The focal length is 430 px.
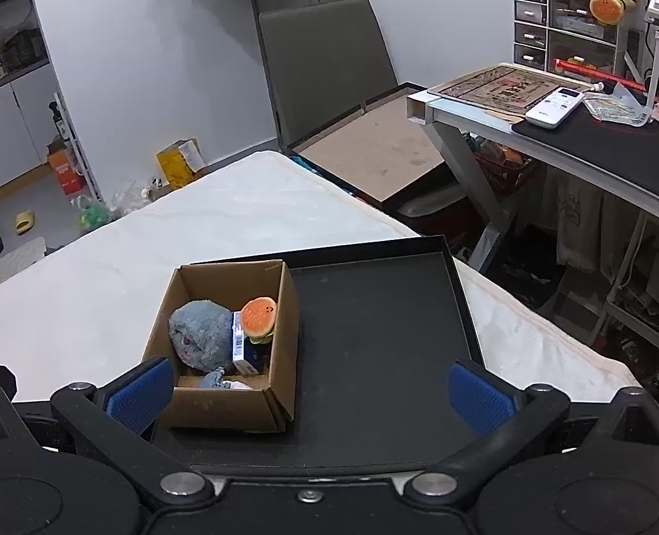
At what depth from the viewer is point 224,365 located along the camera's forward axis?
510 mm

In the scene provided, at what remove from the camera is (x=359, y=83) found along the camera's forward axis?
113.7 centimetres

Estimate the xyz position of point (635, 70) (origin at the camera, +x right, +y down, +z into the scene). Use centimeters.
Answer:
(54.7, -34.2, 55.1)

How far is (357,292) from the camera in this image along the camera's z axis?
625 mm

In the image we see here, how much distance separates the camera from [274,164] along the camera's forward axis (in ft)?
3.154

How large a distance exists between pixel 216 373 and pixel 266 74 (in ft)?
5.745

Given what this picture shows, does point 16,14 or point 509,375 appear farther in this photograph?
point 16,14

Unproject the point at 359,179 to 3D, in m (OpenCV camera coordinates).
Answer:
(0.064, -0.183, 0.880)

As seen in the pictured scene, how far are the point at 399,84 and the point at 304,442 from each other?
3.597 feet

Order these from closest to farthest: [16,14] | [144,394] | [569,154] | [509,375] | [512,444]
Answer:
[512,444] < [144,394] < [569,154] < [509,375] < [16,14]

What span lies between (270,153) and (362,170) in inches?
9.43

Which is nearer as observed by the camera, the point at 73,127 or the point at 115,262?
the point at 115,262

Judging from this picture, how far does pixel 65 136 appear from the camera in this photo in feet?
5.613

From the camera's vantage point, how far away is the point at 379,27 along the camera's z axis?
114.4cm

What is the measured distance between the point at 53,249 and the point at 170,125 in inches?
31.65

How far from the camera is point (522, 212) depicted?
0.968m

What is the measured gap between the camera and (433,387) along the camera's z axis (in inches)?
19.38

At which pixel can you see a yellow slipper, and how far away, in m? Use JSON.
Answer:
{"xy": [26, 222], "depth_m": 1.879}
